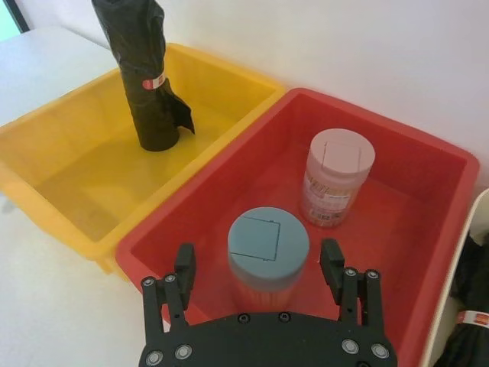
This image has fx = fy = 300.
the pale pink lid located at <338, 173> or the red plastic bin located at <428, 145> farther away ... the red plastic bin
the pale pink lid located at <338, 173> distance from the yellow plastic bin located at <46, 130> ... 0.281 meters
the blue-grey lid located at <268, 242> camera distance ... 0.179 meters
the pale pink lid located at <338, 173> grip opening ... 0.047 meters
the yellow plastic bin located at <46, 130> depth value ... 0.296 meters
